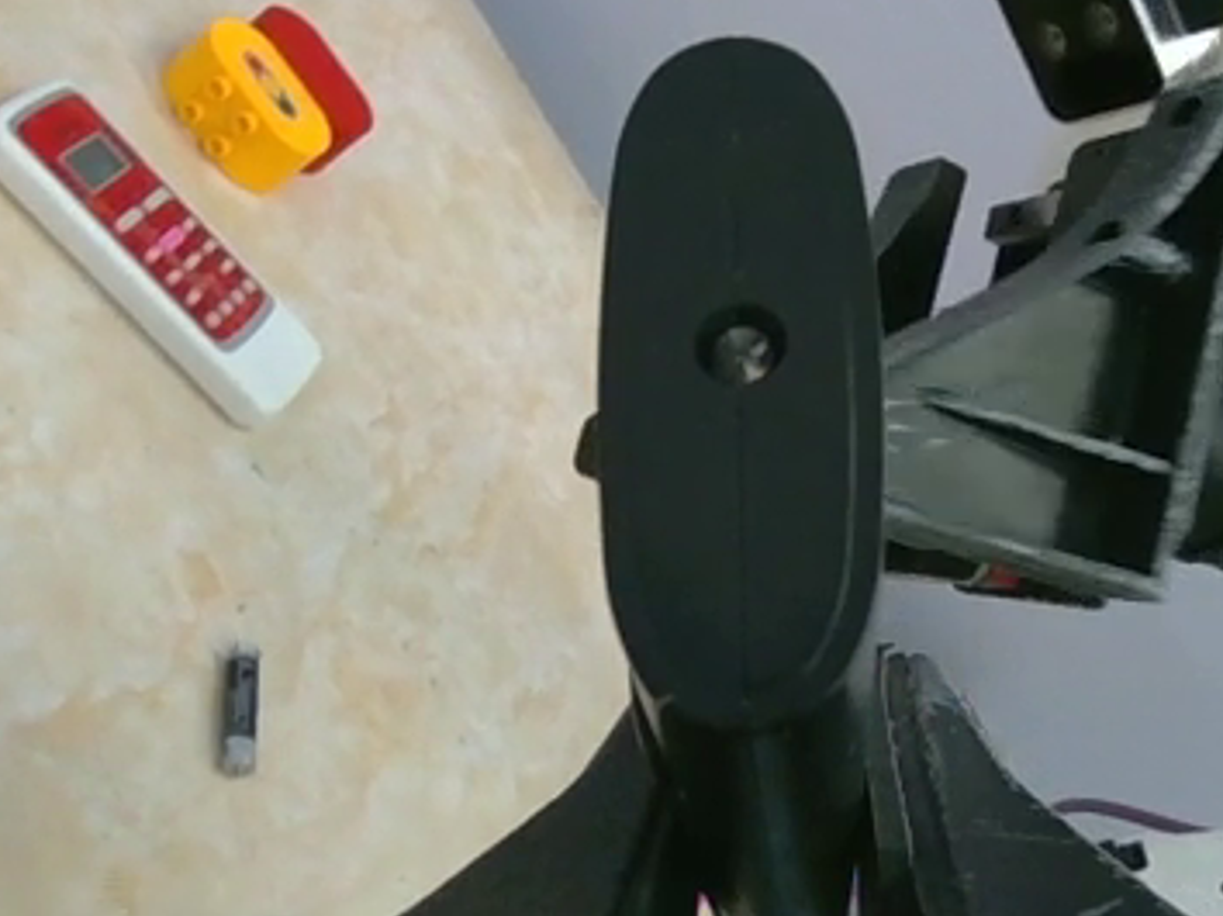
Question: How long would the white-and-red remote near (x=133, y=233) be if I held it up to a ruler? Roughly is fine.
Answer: Roughly 13 cm

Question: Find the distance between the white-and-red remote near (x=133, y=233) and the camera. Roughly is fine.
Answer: Roughly 51 cm

